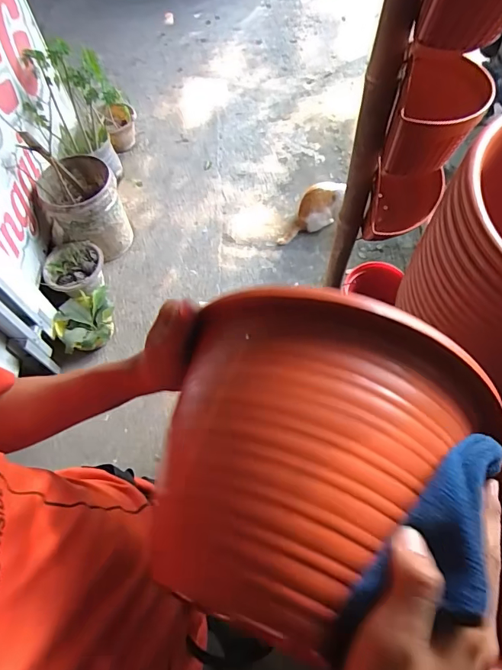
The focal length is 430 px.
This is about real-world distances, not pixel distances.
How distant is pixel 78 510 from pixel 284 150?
7.068 ft

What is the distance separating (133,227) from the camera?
1947mm

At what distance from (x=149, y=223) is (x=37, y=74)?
27.01 inches

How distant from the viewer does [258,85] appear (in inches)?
94.43

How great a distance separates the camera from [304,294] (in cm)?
30.8

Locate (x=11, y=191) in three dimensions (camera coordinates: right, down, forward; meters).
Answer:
(-0.854, -0.513, 1.531)

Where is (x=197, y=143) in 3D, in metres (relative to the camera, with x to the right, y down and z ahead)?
(-0.277, -0.989, 2.209)

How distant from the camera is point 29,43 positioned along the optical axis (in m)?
1.582

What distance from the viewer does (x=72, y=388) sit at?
1.496 ft

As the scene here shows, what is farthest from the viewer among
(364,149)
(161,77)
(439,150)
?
(161,77)

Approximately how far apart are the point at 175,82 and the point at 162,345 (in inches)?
98.36

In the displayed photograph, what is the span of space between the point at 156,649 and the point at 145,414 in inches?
48.89

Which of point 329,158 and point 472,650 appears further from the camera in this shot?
point 329,158

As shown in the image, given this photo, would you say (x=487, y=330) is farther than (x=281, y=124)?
No

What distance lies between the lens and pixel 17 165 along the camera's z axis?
5.012 feet

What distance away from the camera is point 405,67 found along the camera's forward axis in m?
0.577

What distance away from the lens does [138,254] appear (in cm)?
193.3

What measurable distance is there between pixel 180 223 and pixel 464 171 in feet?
5.461

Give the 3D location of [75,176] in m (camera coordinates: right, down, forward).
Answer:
(-0.705, -0.637, 1.725)

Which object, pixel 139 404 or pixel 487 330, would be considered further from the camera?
pixel 139 404

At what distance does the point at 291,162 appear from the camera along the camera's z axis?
219.6 centimetres

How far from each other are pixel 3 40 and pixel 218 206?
983mm

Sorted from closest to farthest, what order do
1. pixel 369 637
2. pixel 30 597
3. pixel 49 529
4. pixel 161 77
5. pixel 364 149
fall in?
pixel 369 637 → pixel 30 597 → pixel 49 529 → pixel 364 149 → pixel 161 77
